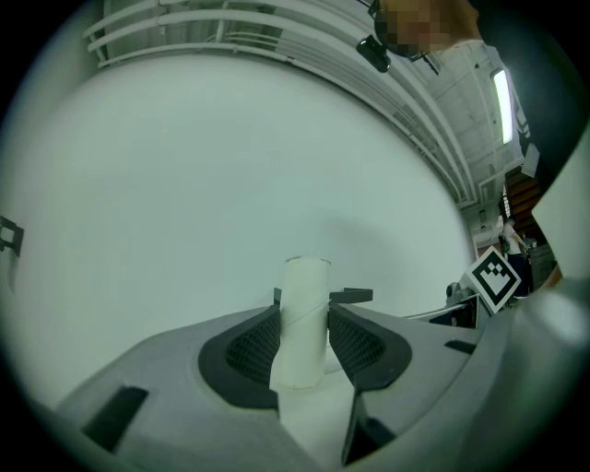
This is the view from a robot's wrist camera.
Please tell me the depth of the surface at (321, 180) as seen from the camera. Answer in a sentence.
Looking through the camera, the surface at (321, 180) is about 38.9 cm away.
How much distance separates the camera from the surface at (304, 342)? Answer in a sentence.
The surface at (304, 342) is at a depth of 10.0 cm.
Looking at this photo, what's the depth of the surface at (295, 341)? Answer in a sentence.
The estimated depth of the surface at (295, 341) from the camera is 10.0 cm.
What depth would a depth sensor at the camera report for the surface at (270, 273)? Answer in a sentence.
The camera sees the surface at (270, 273) at a depth of 27.0 cm.
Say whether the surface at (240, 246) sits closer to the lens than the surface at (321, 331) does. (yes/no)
no
